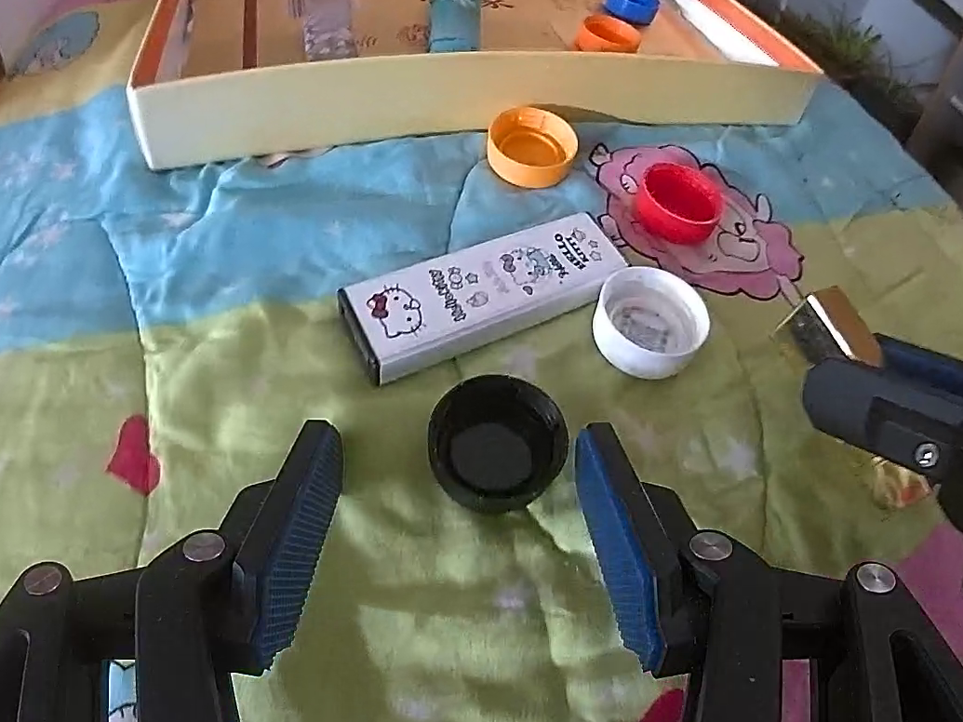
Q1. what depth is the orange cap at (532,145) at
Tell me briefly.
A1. Somewhere near 19.7 centimetres.

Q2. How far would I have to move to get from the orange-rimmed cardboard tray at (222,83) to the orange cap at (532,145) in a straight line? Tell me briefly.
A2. My estimate is 10.6 centimetres.

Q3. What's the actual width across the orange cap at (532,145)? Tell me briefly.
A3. 3.1 centimetres or so.

